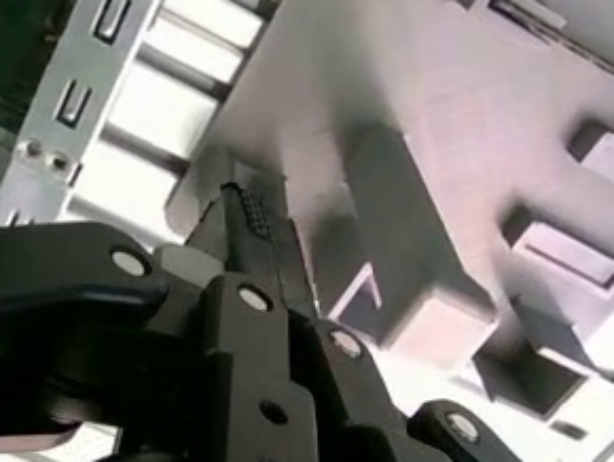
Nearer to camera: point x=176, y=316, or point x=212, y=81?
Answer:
point x=176, y=316
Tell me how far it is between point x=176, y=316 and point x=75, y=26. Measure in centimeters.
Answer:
9.1
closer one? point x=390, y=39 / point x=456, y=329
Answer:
point x=456, y=329
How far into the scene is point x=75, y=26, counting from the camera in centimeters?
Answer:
18.2
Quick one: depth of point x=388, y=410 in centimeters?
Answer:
12.0
